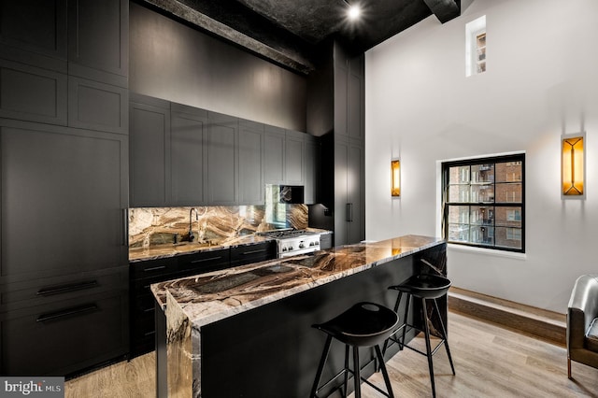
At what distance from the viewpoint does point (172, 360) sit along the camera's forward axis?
1216 millimetres

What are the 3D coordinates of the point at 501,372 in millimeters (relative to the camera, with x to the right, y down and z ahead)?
(1736, 1487, 2270)

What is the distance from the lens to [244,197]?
3.59m

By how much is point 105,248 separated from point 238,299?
182cm

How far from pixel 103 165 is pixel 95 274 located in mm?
933

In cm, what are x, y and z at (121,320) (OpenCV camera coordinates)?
(-160, 109, 237)

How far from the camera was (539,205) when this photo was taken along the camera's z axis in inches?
120

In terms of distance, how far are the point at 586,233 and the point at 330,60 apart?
400 cm

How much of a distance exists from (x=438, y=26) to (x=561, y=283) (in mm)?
3736

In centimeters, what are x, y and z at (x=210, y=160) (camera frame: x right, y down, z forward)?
(-108, -47, 324)

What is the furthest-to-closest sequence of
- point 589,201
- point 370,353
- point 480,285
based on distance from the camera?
point 480,285 > point 589,201 > point 370,353

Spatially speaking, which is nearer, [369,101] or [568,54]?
[568,54]

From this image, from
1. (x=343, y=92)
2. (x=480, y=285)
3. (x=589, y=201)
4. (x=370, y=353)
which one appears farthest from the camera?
(x=343, y=92)

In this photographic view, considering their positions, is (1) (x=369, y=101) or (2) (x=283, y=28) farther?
(1) (x=369, y=101)

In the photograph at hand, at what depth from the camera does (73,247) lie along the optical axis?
216 cm

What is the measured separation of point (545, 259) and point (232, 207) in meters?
3.94

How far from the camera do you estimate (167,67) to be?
10.7ft

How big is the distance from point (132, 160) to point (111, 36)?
43.3 inches

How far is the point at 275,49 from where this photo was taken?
13.1 feet

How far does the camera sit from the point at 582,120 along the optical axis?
2.77 meters

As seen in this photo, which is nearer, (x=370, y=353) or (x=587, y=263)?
(x=370, y=353)

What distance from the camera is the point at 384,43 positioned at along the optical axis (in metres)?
4.68

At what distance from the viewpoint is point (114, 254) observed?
235cm
